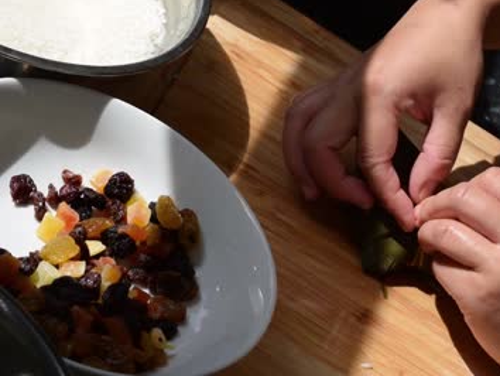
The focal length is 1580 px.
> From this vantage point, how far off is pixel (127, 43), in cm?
85.1 centimeters
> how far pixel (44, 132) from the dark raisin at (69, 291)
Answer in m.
0.105 meters
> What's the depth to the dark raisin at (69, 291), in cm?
77.3 centimeters
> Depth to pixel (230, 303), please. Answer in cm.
80.8 centimeters
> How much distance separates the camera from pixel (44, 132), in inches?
32.9 inches
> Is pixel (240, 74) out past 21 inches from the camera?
yes
